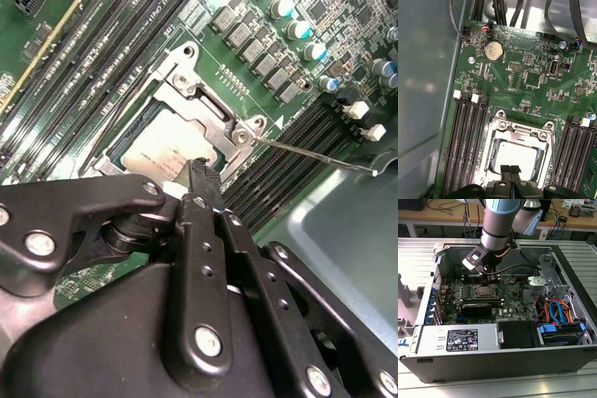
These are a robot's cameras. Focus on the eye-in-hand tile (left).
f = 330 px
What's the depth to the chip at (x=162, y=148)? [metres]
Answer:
0.175 m.
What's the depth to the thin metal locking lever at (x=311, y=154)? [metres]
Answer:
0.153 m.
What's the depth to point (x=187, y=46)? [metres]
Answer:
0.161 m.
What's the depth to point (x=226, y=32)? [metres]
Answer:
0.162 m.
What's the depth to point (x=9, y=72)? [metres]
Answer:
0.148 m.
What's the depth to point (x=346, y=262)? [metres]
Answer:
0.181 m.
